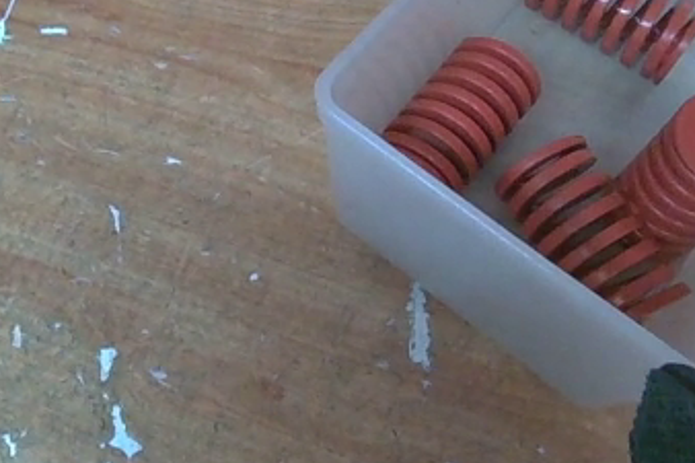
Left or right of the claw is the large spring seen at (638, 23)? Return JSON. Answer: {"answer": "right"}
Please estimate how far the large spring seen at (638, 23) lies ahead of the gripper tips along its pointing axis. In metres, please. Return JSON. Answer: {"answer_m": 0.173}
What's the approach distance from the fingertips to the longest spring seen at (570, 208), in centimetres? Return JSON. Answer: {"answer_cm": 11.9}
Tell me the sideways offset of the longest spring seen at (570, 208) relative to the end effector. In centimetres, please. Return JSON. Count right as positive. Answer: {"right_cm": 8.6}
